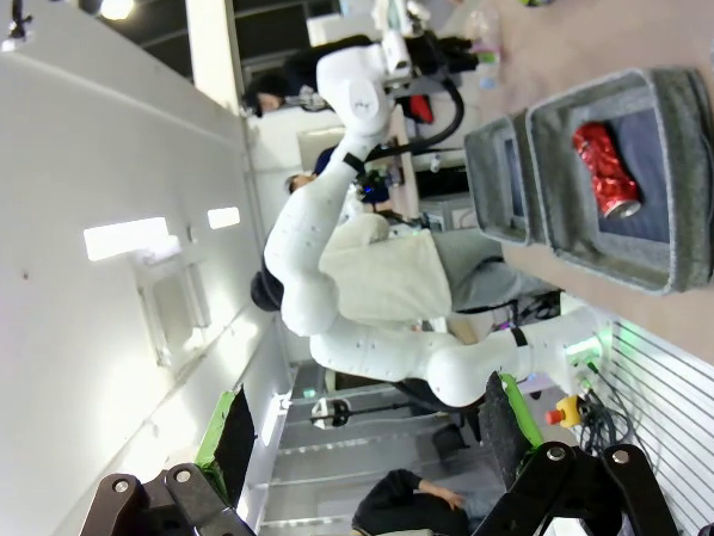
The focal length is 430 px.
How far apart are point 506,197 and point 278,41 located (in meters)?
5.78

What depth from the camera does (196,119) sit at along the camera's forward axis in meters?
4.07

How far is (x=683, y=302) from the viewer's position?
40.0 centimetres

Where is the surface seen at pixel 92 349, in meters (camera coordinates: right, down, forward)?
(-1.373, 0.416, 1.950)

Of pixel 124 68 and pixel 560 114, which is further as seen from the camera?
pixel 124 68

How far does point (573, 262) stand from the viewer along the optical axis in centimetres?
53.9

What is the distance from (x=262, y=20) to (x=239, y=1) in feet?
1.62

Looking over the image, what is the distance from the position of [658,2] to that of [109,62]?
3.12m

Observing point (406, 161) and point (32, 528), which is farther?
point (406, 161)

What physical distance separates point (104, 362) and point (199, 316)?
4.278 ft

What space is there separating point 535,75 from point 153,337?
101.69 inches

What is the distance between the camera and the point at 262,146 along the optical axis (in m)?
6.05

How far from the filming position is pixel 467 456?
4017 mm

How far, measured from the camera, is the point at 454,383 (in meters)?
0.81

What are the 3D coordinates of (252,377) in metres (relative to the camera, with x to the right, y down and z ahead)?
(-1.071, 1.124, 4.295)

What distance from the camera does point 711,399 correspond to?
494 mm

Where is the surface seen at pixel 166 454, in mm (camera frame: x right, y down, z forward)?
(-1185, 1155, 2364)

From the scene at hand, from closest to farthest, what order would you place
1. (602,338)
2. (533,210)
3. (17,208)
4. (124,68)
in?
1. (533,210)
2. (602,338)
3. (17,208)
4. (124,68)

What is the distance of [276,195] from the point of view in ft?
20.16

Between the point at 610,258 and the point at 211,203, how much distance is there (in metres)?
4.16

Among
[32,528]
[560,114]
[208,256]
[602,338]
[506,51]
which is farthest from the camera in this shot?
[208,256]

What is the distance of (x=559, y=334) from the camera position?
0.87 meters

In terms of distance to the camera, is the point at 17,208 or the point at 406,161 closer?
the point at 17,208
